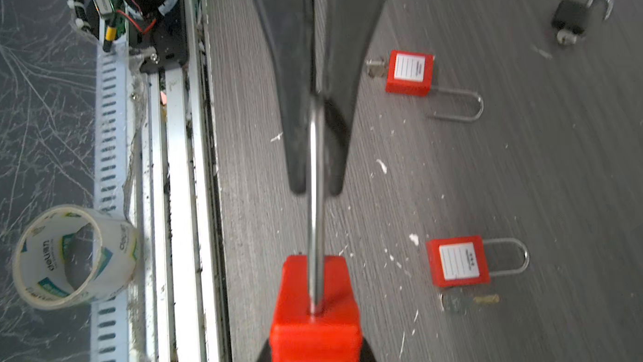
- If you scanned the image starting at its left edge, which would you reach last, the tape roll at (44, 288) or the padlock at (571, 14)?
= the padlock
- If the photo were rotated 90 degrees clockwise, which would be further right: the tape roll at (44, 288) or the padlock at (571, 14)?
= the padlock
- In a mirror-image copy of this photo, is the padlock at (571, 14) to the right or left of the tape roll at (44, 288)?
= left
